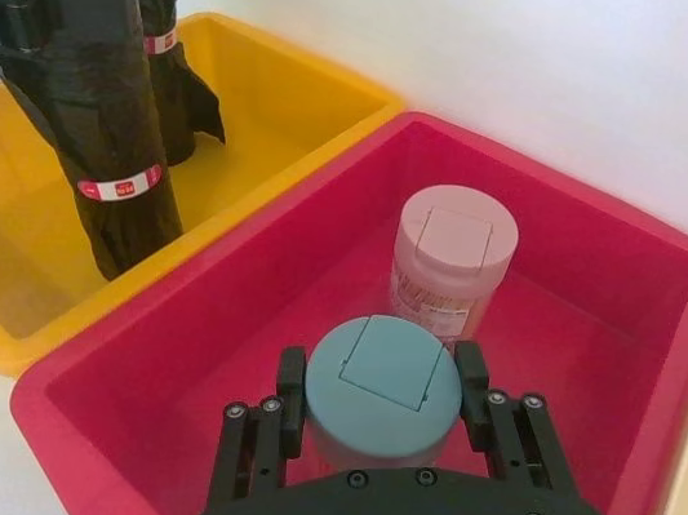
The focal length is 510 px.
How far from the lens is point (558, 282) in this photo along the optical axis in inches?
11.11

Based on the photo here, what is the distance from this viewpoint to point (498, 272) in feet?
0.670

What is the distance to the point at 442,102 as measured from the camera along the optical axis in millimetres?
296

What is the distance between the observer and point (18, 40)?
0.154 meters

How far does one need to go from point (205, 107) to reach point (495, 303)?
0.227 metres

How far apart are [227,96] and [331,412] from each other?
0.306m

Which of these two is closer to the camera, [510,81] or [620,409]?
[620,409]

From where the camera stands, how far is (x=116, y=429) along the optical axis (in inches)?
8.11

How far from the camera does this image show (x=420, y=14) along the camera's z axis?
276mm

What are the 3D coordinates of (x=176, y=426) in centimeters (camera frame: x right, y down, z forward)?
(-7.5, 7.6, 23.0)

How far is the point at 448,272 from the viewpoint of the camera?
0.655 ft

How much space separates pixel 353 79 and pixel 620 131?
0.159 metres

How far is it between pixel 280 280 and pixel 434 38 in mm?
158

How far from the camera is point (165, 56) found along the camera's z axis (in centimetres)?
29.4

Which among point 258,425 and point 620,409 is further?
point 620,409

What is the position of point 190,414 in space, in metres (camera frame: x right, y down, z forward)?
(-0.070, 0.072, 0.233)

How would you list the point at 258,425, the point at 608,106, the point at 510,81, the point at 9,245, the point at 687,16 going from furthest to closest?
the point at 9,245, the point at 510,81, the point at 608,106, the point at 687,16, the point at 258,425

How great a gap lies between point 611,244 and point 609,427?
0.090 metres

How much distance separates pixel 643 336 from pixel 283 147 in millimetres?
258

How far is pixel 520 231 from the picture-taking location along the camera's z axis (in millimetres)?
280

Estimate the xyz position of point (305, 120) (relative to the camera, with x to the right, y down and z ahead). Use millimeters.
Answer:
(-27, -95, 353)

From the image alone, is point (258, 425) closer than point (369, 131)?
Yes

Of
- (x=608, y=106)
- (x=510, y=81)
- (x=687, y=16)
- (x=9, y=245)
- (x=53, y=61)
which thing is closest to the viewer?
(x=53, y=61)
